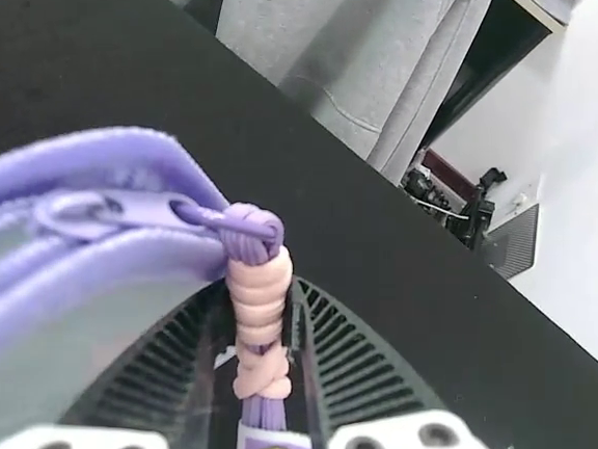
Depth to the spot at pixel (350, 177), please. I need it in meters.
0.447 meters

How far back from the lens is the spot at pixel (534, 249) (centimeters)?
117.4 centimeters

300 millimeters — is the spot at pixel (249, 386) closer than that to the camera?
yes

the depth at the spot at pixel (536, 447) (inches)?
15.1 inches

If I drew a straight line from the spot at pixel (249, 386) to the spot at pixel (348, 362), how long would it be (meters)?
0.047 meters

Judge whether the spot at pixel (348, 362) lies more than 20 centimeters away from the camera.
no

